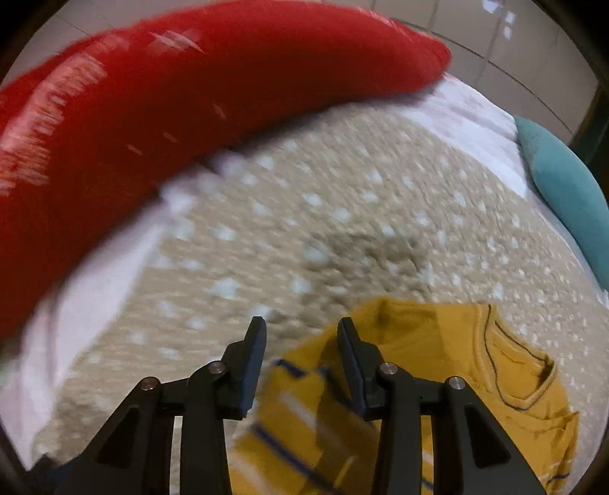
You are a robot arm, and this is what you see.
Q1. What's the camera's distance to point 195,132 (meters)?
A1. 0.154 meters.

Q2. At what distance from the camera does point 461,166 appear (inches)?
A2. 8.3 inches.

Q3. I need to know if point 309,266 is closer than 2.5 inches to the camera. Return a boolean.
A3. False

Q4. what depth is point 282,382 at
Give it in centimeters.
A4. 10.7 centimeters.

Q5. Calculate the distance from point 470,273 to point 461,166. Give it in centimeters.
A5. 13.5 centimeters.

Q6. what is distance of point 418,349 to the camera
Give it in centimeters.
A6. 12.2 centimeters.

